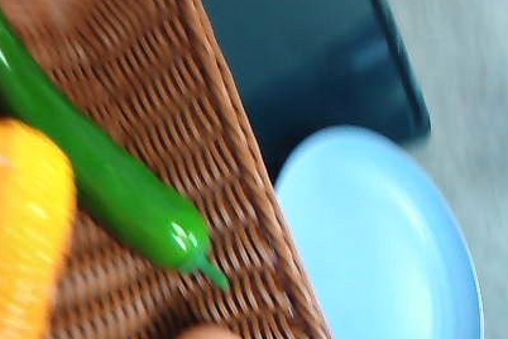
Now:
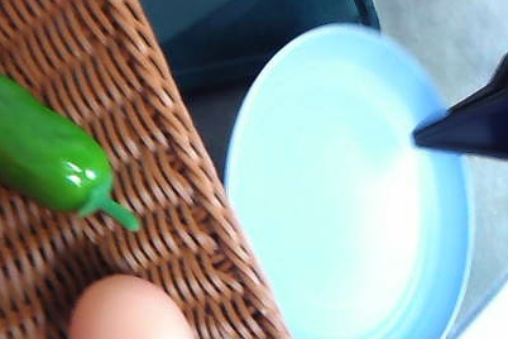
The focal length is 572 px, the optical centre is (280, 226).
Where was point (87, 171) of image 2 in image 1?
[190, 236]
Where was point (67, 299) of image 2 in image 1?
out of view
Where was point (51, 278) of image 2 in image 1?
[149, 325]
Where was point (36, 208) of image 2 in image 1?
[142, 264]
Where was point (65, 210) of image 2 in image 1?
[166, 267]
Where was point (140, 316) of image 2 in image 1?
out of view
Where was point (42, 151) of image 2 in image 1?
[159, 217]
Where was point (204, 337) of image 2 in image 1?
out of view
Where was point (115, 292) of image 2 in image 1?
out of view
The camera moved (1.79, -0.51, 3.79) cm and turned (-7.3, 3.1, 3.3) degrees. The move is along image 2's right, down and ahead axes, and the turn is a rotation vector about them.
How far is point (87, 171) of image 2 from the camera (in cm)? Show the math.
Match in image 1: (190, 236)
Lens distortion: small
Corrected for the turn = (190, 236) rotated by (7.3, -3.1, -3.3) degrees = (156, 169)
Disparity in x = 156 - 87 = 69 px
Pixels from centre = 156 - 280 = -124 px
Depth = (focal length * move right - pixels from centre * move ahead) / disparity = (572 * 1.79 - (-124) * 3.79) / 69 = (1023.88 - (-469.96)) / 69 = 1493.84 / 69 = 21.6 cm
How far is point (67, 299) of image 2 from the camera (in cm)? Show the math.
Match in image 1: out of view, so can't triangulate
Estimated depth: about 23.7 cm
